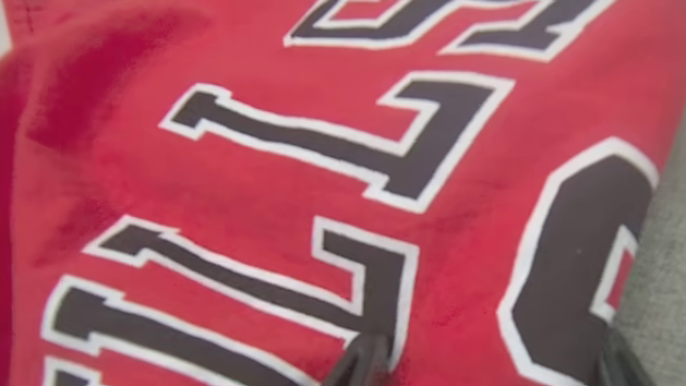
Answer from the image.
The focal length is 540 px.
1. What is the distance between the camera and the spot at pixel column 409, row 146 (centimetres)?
10 cm.
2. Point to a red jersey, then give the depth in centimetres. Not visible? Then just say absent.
column 219, row 167, 12 cm
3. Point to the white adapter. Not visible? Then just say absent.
absent
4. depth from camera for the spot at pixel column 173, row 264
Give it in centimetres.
11 cm.
